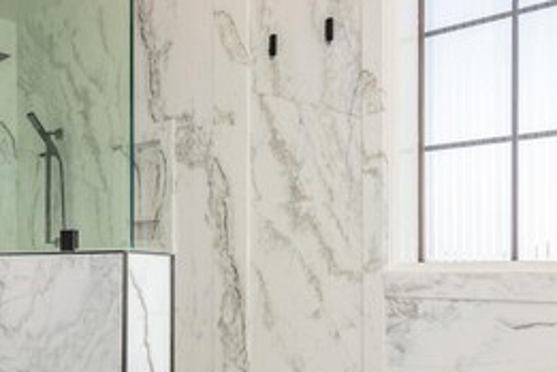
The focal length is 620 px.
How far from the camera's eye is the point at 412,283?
6.66 ft

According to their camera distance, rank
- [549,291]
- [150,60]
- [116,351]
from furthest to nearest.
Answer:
1. [150,60]
2. [549,291]
3. [116,351]

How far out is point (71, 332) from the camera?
1.22 meters

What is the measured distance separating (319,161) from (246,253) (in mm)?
440

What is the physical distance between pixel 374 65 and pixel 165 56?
3.21 ft

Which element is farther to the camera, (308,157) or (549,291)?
(308,157)

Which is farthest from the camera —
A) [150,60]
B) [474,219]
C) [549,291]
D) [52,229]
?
[150,60]

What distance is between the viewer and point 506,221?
6.98 feet

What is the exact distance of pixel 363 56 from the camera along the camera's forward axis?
219 centimetres

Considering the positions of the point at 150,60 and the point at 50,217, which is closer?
the point at 50,217

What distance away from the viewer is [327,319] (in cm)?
217

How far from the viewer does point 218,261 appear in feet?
8.03

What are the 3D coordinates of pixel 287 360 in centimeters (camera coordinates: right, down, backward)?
(2, 63, -223)

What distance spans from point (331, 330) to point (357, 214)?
399mm

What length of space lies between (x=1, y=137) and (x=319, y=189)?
109 centimetres

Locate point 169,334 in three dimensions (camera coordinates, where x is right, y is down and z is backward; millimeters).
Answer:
(-232, 315, -1281)

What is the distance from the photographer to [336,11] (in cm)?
227

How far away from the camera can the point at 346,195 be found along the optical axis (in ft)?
7.13

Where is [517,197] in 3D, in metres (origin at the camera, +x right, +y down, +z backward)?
(0.71, 0.05, -2.12)

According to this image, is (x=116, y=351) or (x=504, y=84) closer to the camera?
(x=116, y=351)

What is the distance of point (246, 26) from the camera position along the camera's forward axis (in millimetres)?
2481

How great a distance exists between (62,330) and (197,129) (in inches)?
57.0

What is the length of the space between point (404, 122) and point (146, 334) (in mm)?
1304
